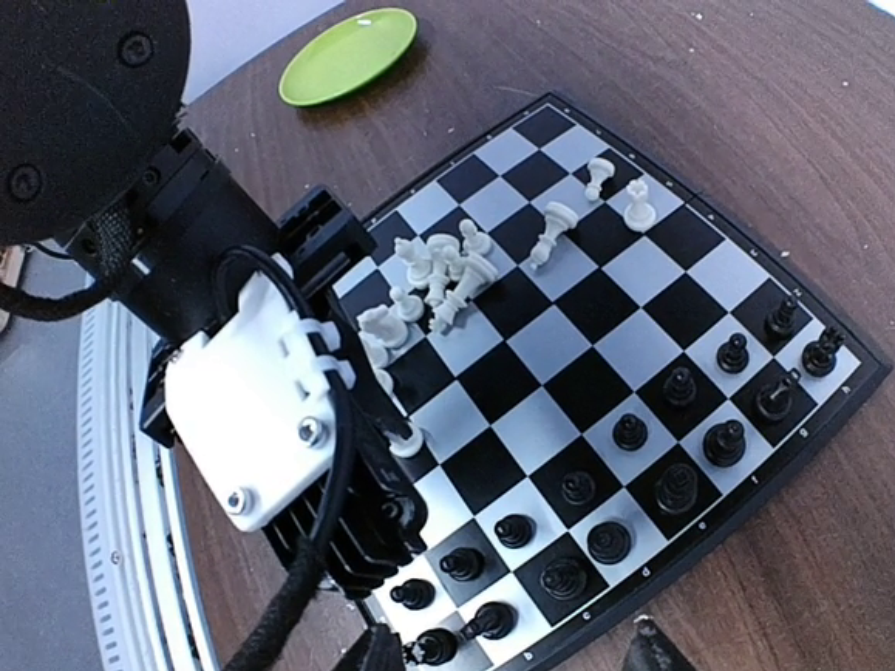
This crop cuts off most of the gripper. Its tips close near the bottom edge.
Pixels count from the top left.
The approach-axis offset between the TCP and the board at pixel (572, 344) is 18 centimeters.
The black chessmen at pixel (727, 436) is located 15 centimeters from the end effector's fingertips.
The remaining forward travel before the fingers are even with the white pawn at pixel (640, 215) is 22 centimeters.
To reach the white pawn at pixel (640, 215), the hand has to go right.
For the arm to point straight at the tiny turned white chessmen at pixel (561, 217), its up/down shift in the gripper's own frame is 5 centimeters up.
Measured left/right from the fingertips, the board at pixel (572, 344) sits 3 centimeters to the right.
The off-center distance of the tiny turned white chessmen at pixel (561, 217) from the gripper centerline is 3 centimeters to the right.
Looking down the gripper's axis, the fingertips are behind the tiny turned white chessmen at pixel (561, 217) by 21 centimeters.
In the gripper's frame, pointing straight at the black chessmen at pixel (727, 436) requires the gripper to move down.
